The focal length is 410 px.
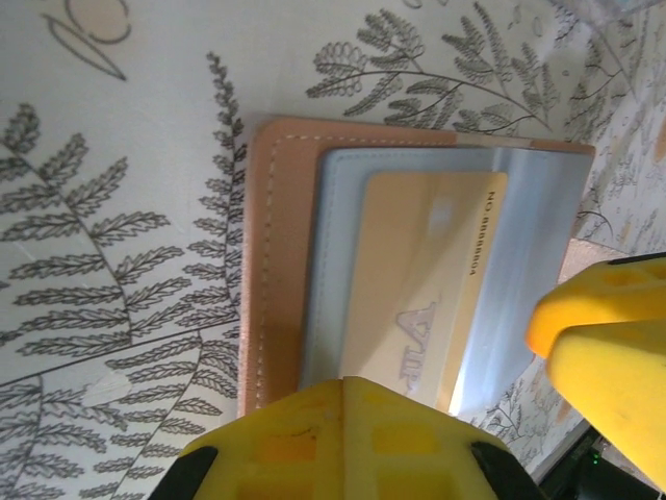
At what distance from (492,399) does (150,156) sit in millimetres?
187

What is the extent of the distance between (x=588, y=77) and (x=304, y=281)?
0.474 feet

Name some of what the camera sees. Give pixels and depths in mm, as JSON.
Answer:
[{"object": "tan card", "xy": [421, 286], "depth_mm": 112}]

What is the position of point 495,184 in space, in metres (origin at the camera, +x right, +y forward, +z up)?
(0.049, 0.125, 0.020)

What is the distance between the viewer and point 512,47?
0.116m

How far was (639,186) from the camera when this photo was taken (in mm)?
253

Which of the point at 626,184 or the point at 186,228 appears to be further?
the point at 626,184

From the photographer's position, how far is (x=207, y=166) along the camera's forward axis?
0.069 meters

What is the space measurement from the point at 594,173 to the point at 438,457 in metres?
0.183

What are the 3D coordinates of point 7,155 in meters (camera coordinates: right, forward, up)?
(-0.042, 0.051, 0.012)

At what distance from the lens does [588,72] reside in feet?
0.501

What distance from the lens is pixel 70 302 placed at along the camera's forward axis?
0.061 m

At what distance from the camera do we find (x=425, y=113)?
10.0cm

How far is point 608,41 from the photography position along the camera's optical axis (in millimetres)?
156

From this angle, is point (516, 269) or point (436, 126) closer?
point (436, 126)

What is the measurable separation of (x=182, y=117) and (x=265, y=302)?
3.8 centimetres

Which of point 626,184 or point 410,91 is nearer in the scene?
point 410,91

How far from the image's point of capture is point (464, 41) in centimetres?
10.1
